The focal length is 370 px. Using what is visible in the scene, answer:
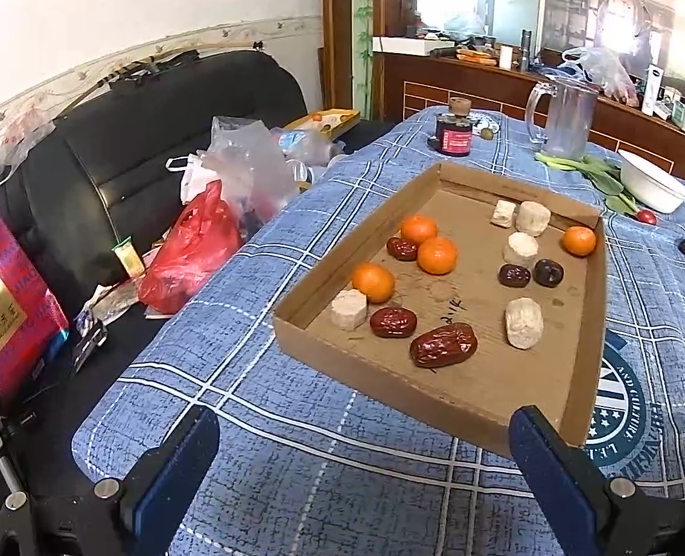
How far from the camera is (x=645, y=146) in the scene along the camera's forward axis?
31.10 inches

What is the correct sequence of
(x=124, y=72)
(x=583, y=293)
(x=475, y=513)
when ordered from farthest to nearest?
1. (x=124, y=72)
2. (x=583, y=293)
3. (x=475, y=513)

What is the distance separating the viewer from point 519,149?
0.574 m

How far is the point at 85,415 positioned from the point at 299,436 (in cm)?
61.5

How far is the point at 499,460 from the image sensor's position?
184 millimetres

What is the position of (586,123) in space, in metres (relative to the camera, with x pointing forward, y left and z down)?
(0.477, -0.395, -0.265)

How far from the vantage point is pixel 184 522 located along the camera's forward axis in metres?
0.150

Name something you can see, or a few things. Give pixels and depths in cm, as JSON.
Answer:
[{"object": "blue plaid tablecloth", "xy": [341, 500], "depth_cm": 16.6}, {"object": "red plastic bag", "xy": [191, 252], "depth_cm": 67.3}, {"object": "shallow cardboard tray", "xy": [487, 415], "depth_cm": 16.8}, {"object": "largest", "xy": [442, 346], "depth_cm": 22.8}]

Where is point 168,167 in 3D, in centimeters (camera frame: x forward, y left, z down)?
(93.2, 49.0, -31.6)

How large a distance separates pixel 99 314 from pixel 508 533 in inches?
35.08

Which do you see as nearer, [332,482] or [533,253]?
[332,482]

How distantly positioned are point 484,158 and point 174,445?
0.569 meters

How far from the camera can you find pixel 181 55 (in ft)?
3.399

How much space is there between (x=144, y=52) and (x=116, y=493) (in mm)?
1376

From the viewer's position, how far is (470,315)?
0.272 metres

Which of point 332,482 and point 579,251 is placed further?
point 579,251

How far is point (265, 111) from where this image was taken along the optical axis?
3.967 ft

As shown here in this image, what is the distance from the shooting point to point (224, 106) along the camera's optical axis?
1081mm
